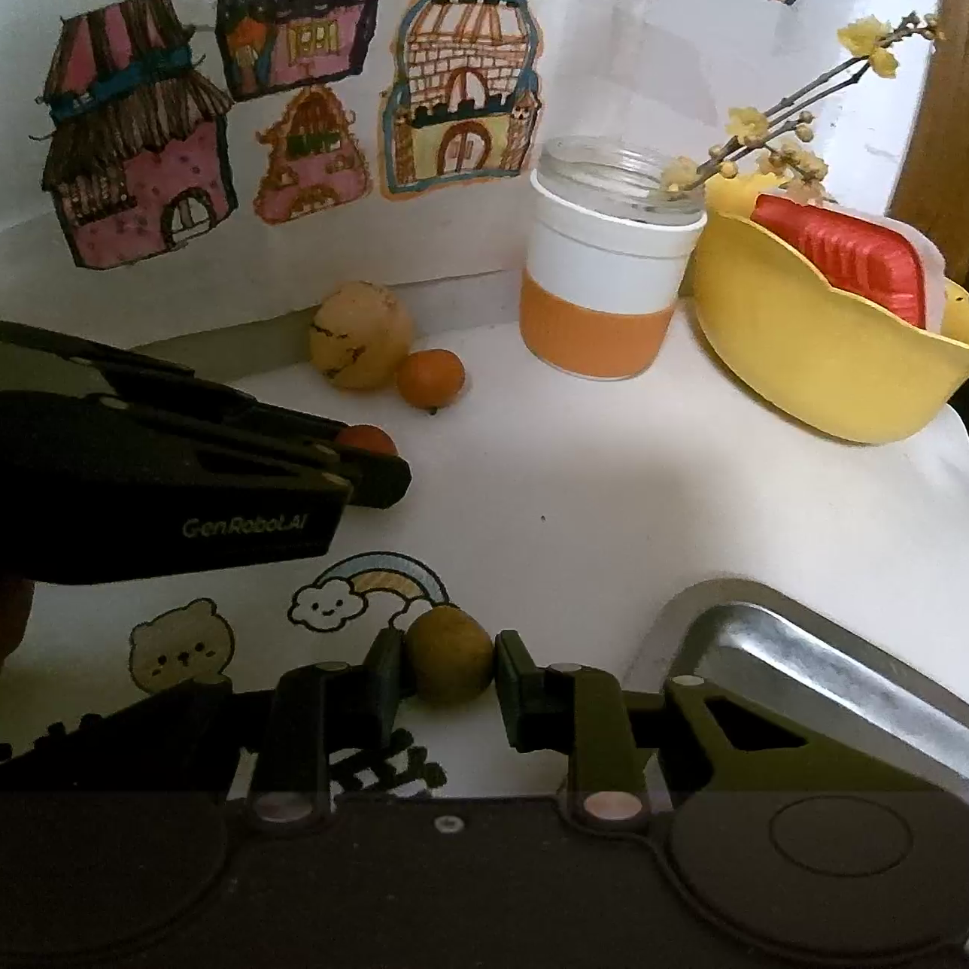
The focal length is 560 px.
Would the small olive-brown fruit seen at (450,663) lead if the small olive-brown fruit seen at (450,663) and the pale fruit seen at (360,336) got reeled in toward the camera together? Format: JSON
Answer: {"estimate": "yes"}
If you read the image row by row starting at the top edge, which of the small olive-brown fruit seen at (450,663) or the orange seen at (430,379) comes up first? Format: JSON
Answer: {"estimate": "the orange"}
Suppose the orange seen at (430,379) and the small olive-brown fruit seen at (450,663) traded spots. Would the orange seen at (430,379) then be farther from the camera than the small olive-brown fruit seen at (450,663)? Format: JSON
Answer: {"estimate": "no"}
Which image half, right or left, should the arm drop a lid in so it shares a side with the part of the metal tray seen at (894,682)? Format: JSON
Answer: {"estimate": "right"}
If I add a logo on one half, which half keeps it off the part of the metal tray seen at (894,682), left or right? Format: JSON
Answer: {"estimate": "left"}
